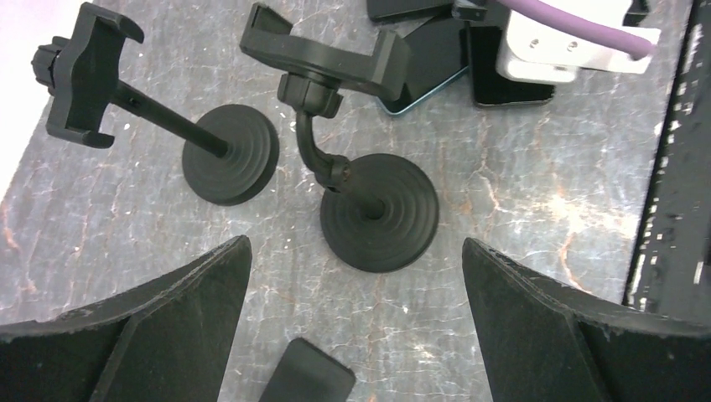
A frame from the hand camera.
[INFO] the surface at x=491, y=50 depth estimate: 34.3cm
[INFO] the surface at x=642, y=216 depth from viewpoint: 29.4cm
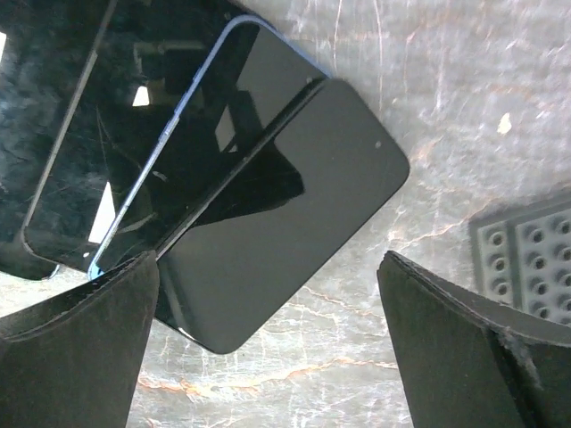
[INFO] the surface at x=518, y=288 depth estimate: 22.3cm
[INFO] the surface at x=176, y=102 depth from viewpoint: 16.8cm
